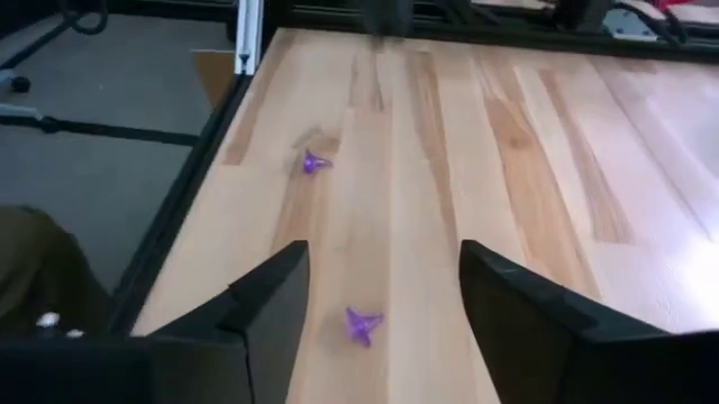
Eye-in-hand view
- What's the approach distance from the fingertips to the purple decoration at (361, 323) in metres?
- 0.07 meters
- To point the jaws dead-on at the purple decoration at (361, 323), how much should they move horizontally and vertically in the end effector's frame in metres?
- left: 0.01 meters; down: 0.08 meters
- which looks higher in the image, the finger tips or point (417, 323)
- the finger tips
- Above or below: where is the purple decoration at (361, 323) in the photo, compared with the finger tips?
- below
